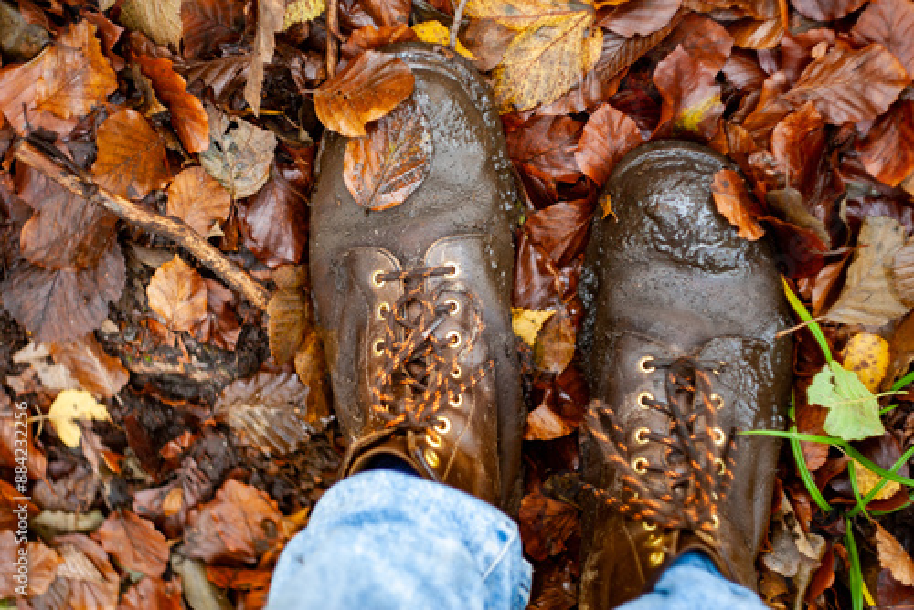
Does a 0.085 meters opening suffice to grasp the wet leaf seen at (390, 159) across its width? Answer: Yes
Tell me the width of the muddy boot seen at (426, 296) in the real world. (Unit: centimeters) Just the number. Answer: 10.7
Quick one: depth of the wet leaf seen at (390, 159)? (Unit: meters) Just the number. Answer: 0.402
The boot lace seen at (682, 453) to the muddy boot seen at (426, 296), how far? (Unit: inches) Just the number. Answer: 6.3
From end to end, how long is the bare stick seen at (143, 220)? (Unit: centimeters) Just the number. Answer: 16.2
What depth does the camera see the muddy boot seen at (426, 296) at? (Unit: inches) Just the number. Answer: 15.8
